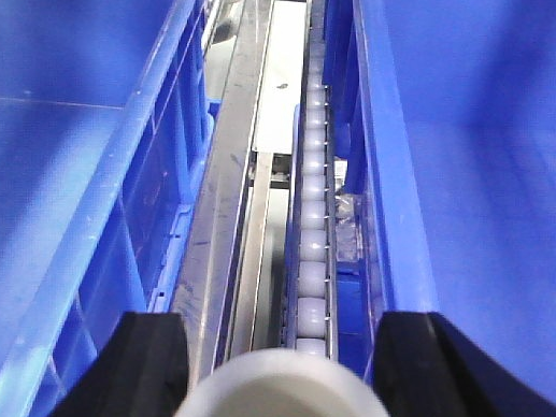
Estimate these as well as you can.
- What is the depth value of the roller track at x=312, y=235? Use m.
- 0.448 meters
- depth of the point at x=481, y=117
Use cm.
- 52.1 centimeters
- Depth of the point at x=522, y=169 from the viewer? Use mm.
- 491 millimeters
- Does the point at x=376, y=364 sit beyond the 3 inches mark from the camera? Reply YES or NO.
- YES
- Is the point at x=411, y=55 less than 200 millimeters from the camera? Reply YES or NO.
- NO
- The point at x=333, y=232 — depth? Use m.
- 0.445 meters
